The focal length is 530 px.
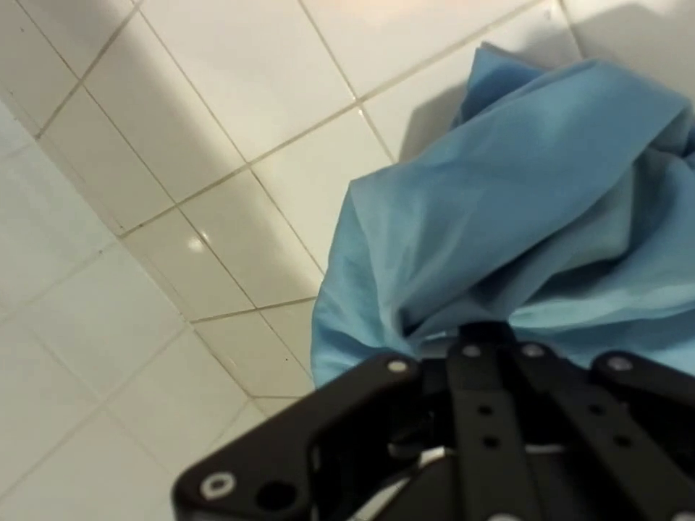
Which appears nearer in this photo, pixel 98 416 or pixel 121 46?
pixel 121 46

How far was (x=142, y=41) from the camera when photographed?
13.67 inches

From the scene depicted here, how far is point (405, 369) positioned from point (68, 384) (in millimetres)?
472

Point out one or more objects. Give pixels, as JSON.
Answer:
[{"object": "blue pillow case", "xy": [513, 196]}]

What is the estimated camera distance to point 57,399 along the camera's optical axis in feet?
1.610

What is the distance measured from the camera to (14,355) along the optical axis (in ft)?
1.559

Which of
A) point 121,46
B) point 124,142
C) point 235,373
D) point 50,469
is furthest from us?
point 235,373

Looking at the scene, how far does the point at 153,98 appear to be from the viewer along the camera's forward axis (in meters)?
0.376

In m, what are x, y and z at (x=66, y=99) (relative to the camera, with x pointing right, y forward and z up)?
(-0.224, 0.440, 0.129)

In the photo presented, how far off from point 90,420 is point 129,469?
0.200ft

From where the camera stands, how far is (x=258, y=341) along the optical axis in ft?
1.689

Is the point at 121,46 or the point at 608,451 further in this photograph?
the point at 121,46

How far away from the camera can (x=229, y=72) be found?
320 mm

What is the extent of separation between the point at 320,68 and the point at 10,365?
384 mm

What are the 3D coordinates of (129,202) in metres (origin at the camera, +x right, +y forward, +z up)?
(-0.194, 0.487, 0.051)

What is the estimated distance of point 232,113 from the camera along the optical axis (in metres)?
0.340

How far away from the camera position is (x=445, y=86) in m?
0.246

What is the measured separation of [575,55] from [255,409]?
518 millimetres
